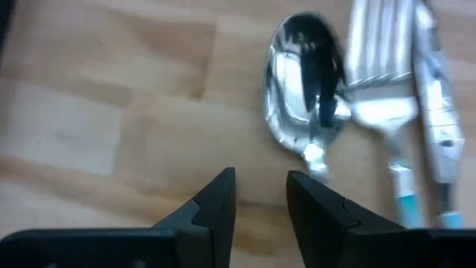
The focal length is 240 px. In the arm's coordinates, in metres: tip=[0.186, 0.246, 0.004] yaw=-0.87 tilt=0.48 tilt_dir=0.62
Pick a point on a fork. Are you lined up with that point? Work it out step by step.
Fork: pixel (381, 67)
Where the gripper would land: (262, 177)
Offset right in the image ≈ 0.055 m
Offset up in the image ≈ 0.051 m
Image right, in the arm's axes = (cos(yaw), sin(yaw)) = (cos(-0.87), sin(-0.87)) = (0.645, -0.764)
Image up, in the arm's axes = (-sin(yaw), cos(yaw)) = (0.764, 0.645)
Move = offset right × image right + offset up × image up = 0.055 × (0.645, -0.764) + 0.051 × (0.764, 0.645) = (0.074, -0.009) m
Goal = tip + move = (0.186, 0.246) + (0.074, -0.009) = (0.260, 0.237) m
Length of the move = √(0.074² + (-0.009)²) = 0.075 m
Lined up (within 0.02 m)? 0.075 ≥ 0.02, so no
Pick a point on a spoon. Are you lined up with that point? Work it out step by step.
Spoon: pixel (304, 82)
Where the gripper would land: (262, 177)
Offset right in the image ≈ 0.018 m
Offset up in the image ≈ 0.041 m
Image right, in the arm's axes = (cos(yaw), sin(yaw)) = (cos(-0.87), sin(-0.87)) = (0.645, -0.764)
Image up, in the arm's axes = (-sin(yaw), cos(yaw)) = (0.764, 0.645)
Move = offset right × image right + offset up × image up = 0.018 × (0.645, -0.764) + 0.041 × (0.764, 0.645) = (0.043, 0.013) m
Goal = tip + move = (0.186, 0.246) + (0.043, 0.013) = (0.229, 0.259) m
Length of the move = √(0.043² + 0.013²) = 0.045 m
Lined up (within 0.02 m)? 0.045 ≥ 0.02, so no
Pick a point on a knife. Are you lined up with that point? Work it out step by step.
Knife: pixel (436, 97)
Where the gripper would land: (262, 177)
Offset right in the image ≈ 0.079 m
Offset up in the image ≈ 0.037 m
Image right, in the arm's axes = (cos(yaw), sin(yaw)) = (cos(-0.87), sin(-0.87)) = (0.645, -0.764)
Image up, in the arm's axes = (-sin(yaw), cos(yaw)) = (0.764, 0.645)
Move = offset right × image right + offset up × image up = 0.079 × (0.645, -0.764) + 0.037 × (0.764, 0.645) = (0.079, -0.036) m
Goal = tip + move = (0.186, 0.246) + (0.079, -0.036) = (0.265, 0.210) m
Length of the move = √(0.079² + (-0.036)²) = 0.087 m
Lined up (within 0.02 m)? 0.087 ≥ 0.02, so no
